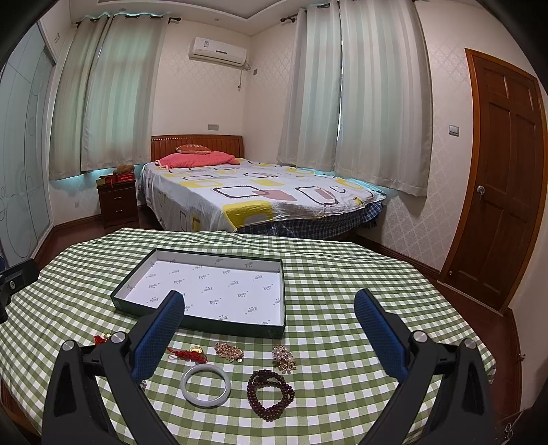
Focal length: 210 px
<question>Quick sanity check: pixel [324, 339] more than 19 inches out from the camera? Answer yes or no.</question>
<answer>No.</answer>
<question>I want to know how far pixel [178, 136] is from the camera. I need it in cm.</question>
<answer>232.3 centimetres.</answer>
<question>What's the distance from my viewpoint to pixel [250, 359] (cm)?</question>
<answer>27.9 centimetres.</answer>
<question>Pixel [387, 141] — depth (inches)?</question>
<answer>54.0 inches.</answer>
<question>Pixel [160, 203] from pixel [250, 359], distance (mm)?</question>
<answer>1494 millimetres.</answer>
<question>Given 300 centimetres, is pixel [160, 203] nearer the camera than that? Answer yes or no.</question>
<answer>Yes.</answer>
